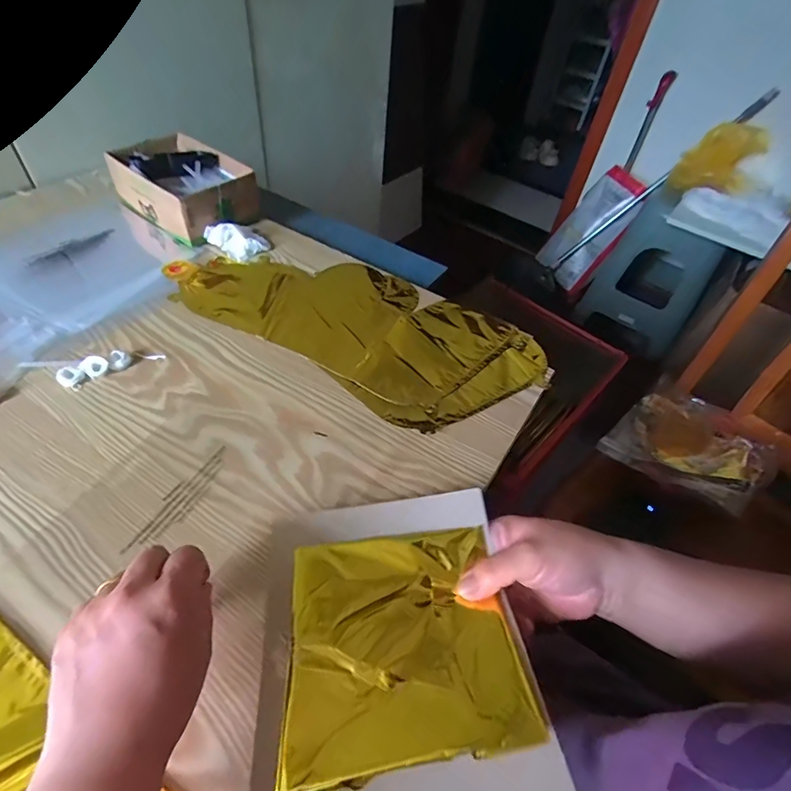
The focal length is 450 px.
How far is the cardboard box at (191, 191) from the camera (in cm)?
65.5
